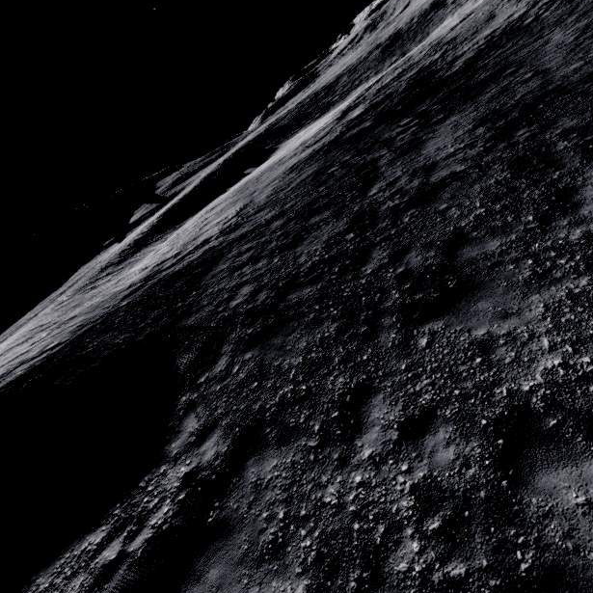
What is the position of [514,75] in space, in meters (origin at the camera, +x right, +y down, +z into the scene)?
(8.35, -8.49, 11.88)

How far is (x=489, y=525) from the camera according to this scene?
338 cm

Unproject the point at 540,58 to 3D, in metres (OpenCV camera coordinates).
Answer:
(9.31, -9.12, 11.83)

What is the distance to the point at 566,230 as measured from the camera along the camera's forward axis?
5592 mm

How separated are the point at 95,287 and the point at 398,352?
21.4 meters

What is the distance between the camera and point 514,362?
14.6 ft

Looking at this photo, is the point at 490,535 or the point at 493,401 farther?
the point at 493,401

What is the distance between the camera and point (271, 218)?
13302 millimetres

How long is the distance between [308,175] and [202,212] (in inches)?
459

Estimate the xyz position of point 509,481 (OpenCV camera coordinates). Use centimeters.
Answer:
(243, 211, 356)

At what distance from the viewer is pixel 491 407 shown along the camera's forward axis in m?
4.18

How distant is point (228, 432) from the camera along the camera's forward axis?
6.03 metres

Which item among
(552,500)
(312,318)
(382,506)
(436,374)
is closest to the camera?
(552,500)

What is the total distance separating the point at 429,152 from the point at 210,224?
12.3 meters

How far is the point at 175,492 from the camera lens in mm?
5592

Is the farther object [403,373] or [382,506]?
[403,373]

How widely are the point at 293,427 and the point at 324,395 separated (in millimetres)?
767

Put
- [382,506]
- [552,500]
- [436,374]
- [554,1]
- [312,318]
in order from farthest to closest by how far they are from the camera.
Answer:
[554,1], [312,318], [436,374], [382,506], [552,500]

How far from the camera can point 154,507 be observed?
5.55 metres

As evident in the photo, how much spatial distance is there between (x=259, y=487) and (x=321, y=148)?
1730 centimetres

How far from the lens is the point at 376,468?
14.2 feet

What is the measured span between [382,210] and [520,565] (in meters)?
8.05
